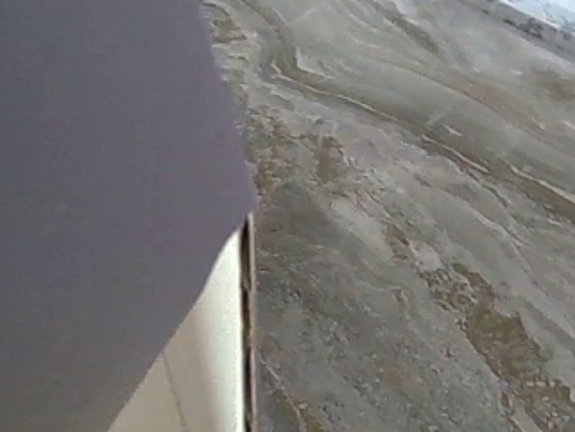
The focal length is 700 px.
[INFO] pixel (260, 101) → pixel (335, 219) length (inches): 3.3
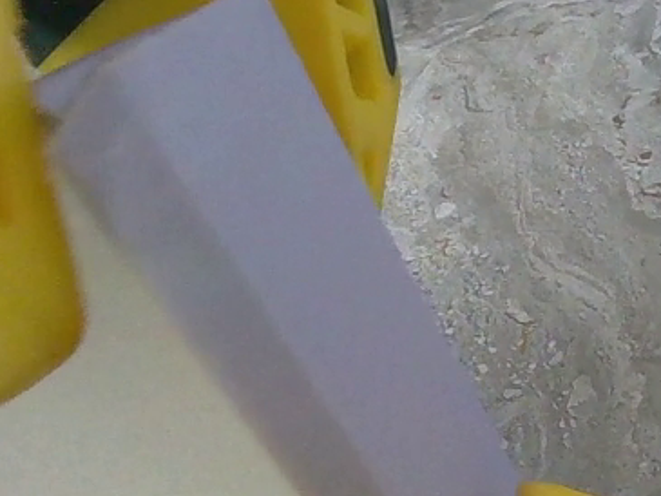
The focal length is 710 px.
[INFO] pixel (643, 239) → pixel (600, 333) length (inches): 1.7
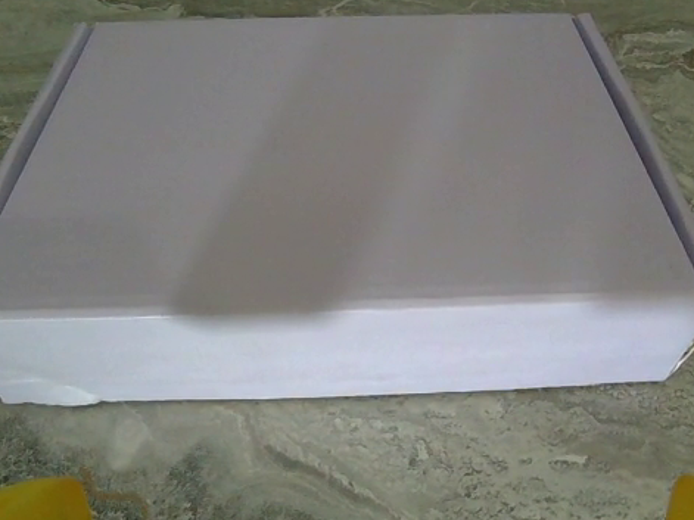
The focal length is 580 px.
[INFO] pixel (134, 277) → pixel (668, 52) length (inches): 10.8
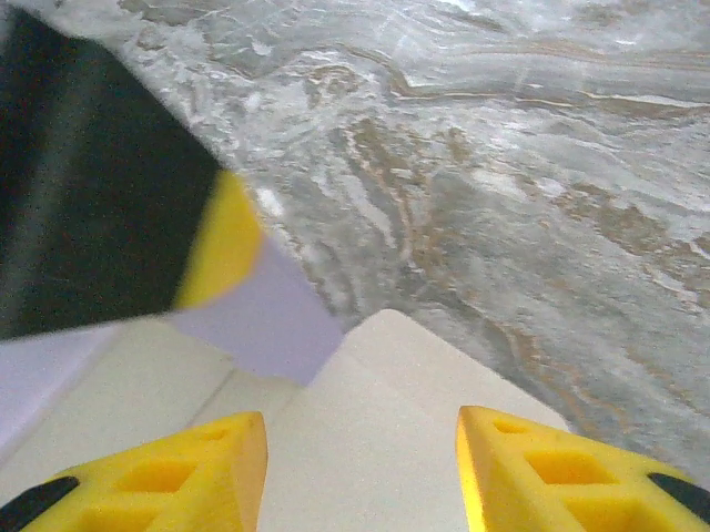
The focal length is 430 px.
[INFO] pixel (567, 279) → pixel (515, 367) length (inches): 2.3
